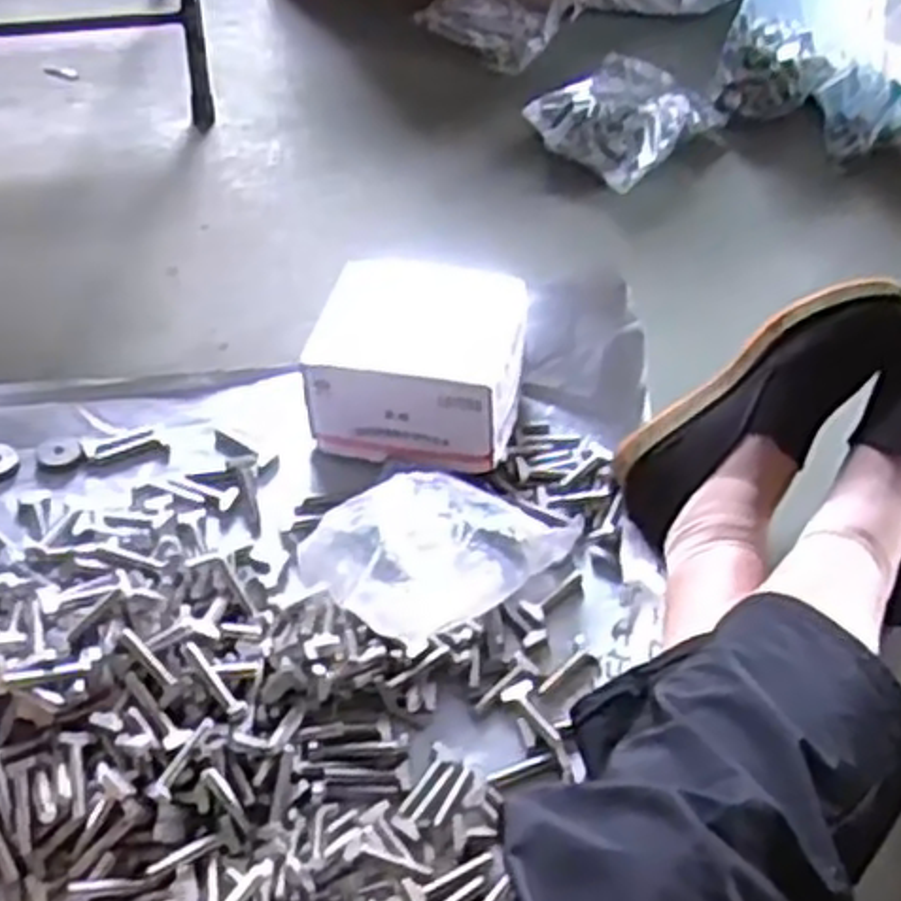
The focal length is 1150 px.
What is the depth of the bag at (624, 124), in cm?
120.3
